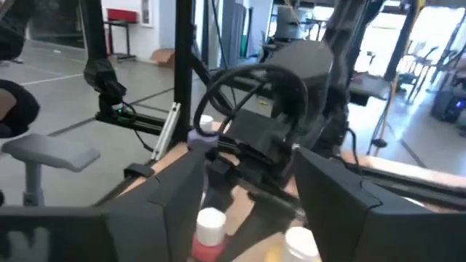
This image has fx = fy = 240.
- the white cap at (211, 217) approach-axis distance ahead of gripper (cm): 7.6
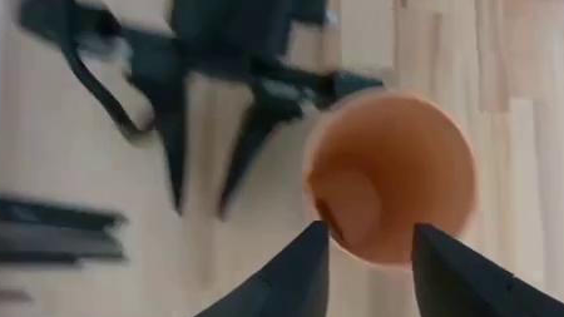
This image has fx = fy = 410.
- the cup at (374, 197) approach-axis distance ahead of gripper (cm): 18.2
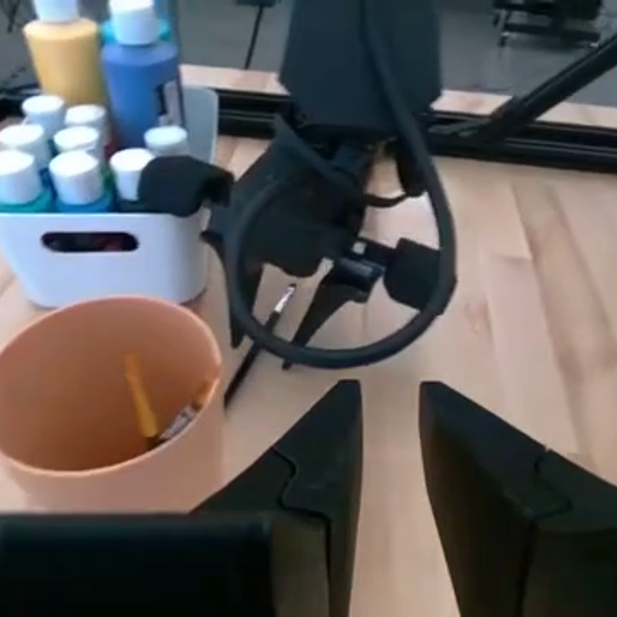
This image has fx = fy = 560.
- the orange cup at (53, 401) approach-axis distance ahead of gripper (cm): 8.0
